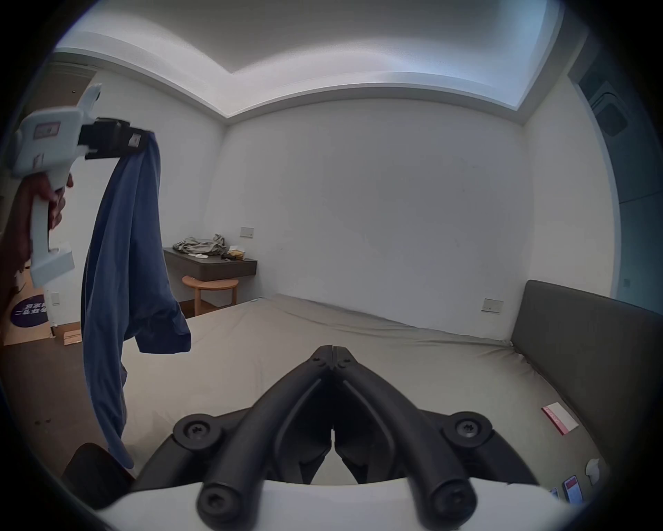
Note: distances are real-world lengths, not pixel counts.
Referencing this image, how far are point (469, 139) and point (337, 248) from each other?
142.1cm

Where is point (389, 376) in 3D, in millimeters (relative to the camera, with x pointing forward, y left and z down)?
(718, -243, 459)

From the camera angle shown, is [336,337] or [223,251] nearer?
[336,337]

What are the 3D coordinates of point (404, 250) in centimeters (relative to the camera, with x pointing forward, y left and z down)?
(133.9, -52.1, -11.4)

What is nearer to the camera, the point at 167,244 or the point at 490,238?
the point at 490,238

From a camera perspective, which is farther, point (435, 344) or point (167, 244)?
point (167, 244)

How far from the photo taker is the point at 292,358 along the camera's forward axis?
771mm

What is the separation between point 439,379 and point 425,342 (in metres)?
0.387

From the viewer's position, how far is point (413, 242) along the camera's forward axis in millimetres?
1313

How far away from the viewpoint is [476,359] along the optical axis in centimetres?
84.1

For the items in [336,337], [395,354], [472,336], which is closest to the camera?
[395,354]

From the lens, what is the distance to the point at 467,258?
1188 mm

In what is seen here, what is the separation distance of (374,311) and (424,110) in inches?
67.85

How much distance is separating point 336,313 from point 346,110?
1.736 meters

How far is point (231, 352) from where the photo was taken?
70.8 cm

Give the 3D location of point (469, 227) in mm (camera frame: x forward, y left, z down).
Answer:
(1169, -990, -276)

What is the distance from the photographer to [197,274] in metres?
1.251

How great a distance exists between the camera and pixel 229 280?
55.53 inches

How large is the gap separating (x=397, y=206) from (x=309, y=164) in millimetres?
825

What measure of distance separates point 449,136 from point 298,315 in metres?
1.777

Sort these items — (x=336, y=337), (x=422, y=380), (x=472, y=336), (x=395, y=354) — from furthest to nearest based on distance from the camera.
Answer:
1. (x=472, y=336)
2. (x=336, y=337)
3. (x=395, y=354)
4. (x=422, y=380)

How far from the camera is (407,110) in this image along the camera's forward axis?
48.58 inches

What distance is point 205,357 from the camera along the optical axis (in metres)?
0.619
